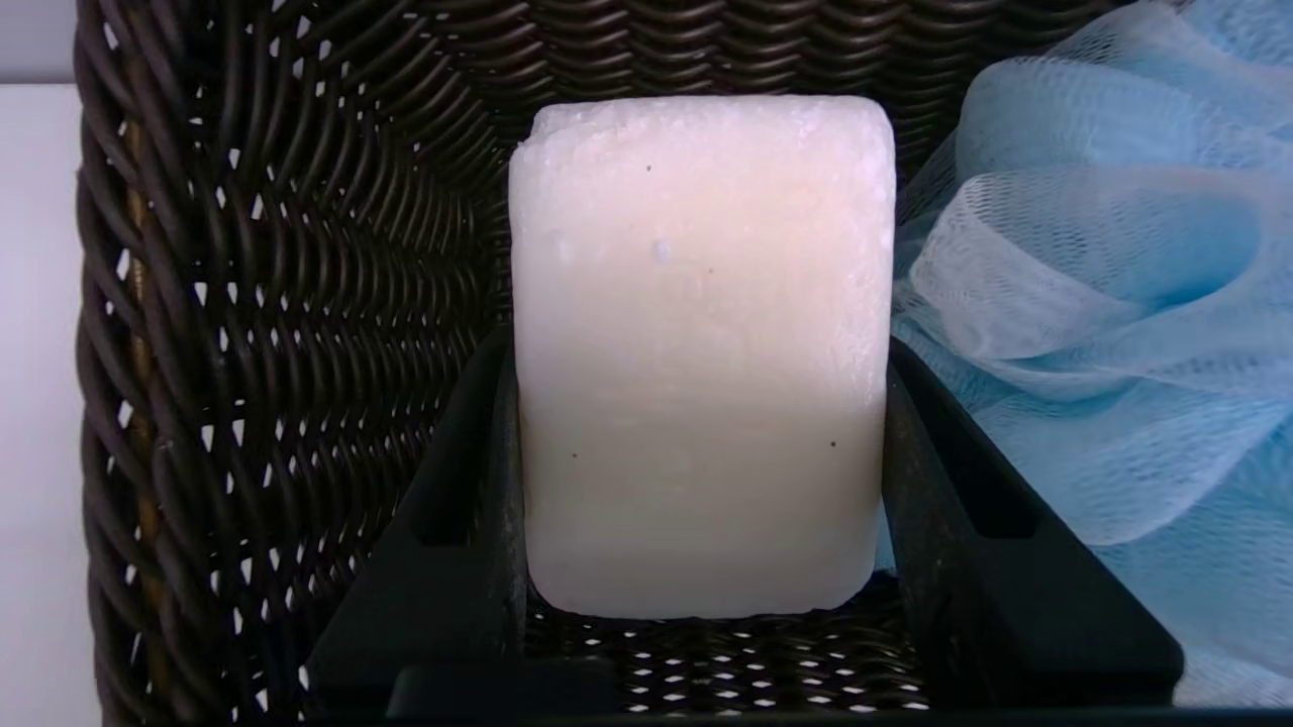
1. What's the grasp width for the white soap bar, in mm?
62
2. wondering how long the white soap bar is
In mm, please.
88
